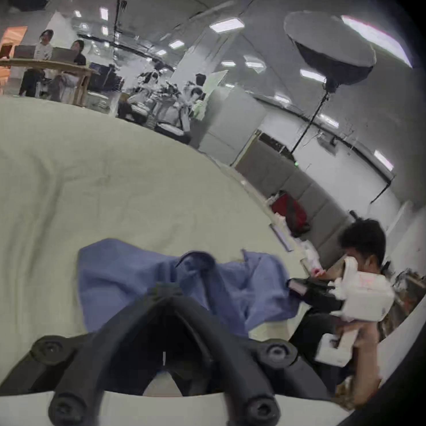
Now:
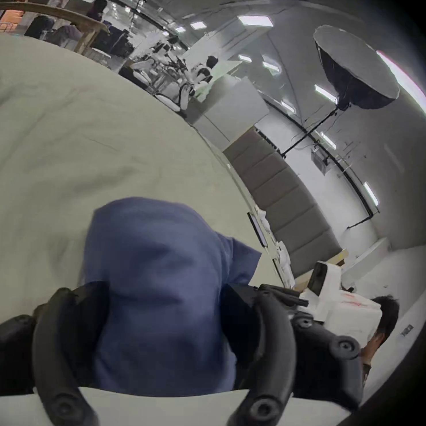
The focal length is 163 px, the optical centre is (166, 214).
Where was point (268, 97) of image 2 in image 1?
[261, 95]
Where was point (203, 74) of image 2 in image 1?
[196, 93]
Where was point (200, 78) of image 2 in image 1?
[195, 97]
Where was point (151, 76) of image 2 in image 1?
[148, 105]
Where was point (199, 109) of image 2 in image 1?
[202, 127]
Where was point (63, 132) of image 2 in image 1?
[124, 209]
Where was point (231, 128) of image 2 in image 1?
[236, 138]
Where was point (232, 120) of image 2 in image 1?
[235, 130]
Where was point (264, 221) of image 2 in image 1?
[286, 227]
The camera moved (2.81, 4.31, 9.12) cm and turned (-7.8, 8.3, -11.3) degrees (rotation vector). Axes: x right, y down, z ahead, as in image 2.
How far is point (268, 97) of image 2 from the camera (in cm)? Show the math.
Same point in image 1: (261, 95)
Lens distortion: too large to triangulate
Depth ≈ 594.8 cm
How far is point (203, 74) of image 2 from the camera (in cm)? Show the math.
Same point in image 1: (196, 93)
Lens distortion: too large to triangulate
Depth ≈ 198.7 cm
